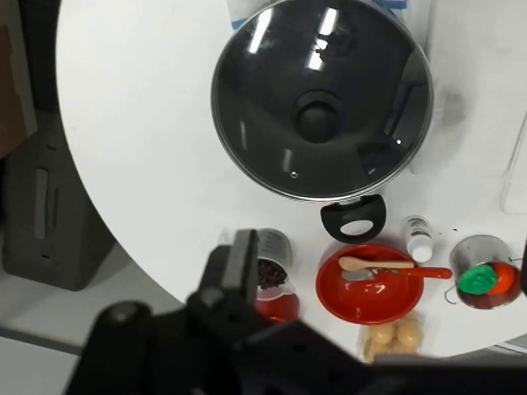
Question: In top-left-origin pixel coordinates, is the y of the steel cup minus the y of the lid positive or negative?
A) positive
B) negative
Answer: A

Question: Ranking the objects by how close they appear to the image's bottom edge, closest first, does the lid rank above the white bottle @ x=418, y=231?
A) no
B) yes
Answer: A

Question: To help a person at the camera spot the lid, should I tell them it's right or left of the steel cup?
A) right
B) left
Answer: B

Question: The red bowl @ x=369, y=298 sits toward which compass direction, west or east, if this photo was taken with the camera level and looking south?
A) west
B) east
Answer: A

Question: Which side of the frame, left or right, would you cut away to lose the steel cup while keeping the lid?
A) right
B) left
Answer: A

